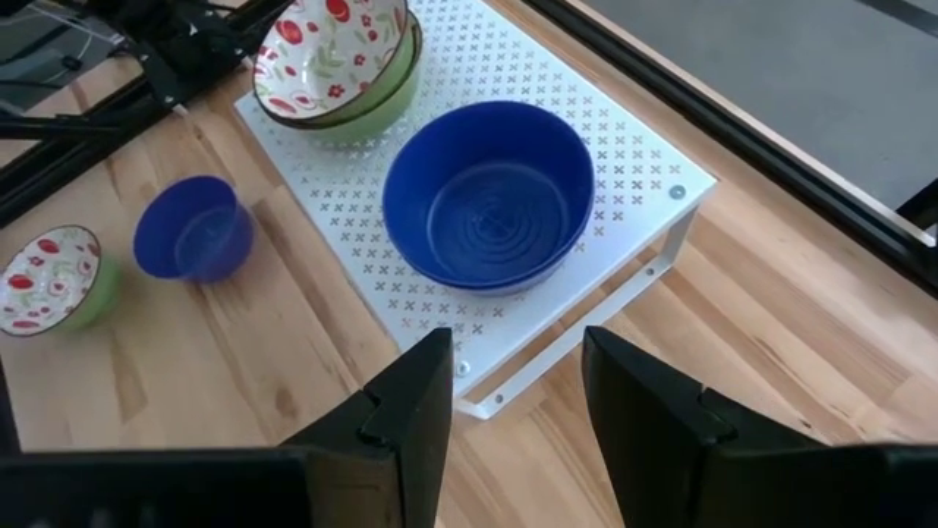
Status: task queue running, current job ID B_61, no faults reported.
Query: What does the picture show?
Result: Blue bowls and green bowls with a floral inside sit on a wooden table and a white metal rack, with black gripper fingers in front.
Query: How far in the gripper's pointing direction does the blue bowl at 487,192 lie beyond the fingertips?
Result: I'd say 20.9 cm.
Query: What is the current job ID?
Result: The current job ID is B_61.
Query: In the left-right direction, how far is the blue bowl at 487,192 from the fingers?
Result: It's 0.5 cm to the left.
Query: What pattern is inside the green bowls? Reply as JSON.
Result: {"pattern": "red floral on white"}
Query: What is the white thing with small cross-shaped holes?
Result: A metal rack
